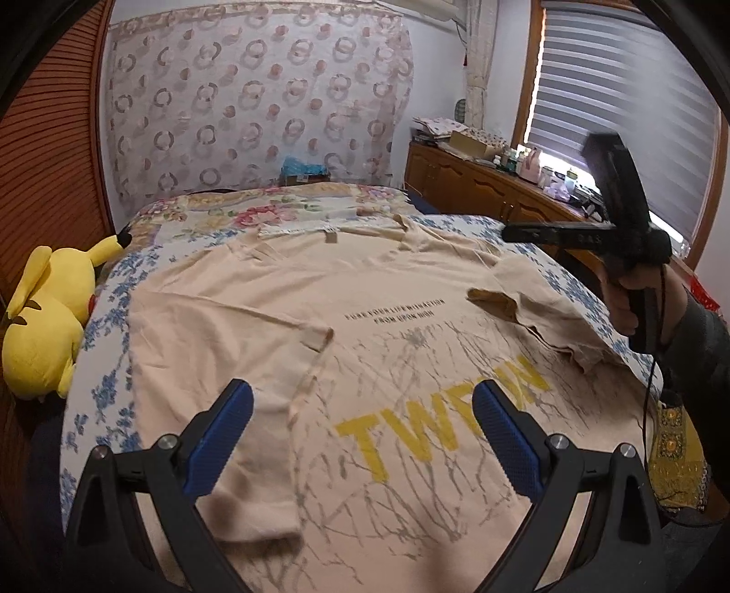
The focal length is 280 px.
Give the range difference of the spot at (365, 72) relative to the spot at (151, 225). 69.6 cm more distance.
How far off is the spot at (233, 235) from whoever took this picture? The camera is 34.4 cm from the spot at (233, 235).
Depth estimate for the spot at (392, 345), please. Close to 23.0 cm.
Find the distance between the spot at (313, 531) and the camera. It's 11.2 cm away.
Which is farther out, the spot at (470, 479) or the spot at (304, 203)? The spot at (304, 203) is deeper.
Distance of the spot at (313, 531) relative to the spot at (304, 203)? I get 124.6 cm.
